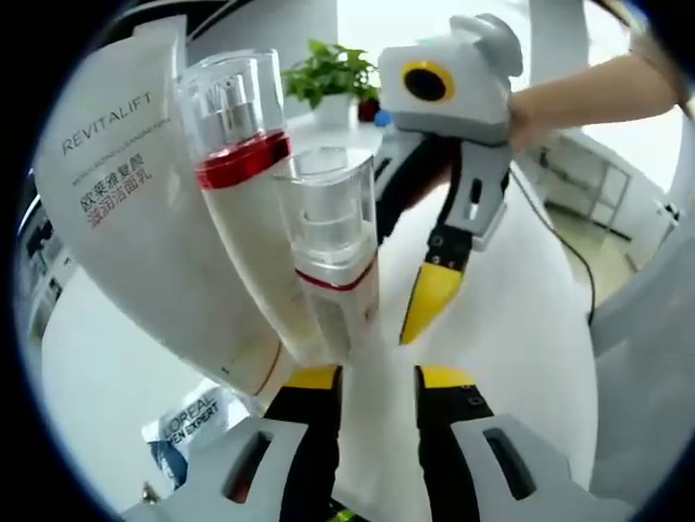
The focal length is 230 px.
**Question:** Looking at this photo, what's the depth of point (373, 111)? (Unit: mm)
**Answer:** 717 mm.

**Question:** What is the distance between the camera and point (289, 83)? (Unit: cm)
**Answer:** 60.0 cm.

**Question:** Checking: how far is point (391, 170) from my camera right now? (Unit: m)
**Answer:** 0.137 m.

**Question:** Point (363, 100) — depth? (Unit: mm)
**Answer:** 706 mm.

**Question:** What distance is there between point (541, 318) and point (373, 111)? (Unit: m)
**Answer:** 0.850 m.

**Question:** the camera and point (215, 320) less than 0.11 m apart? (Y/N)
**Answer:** Y.

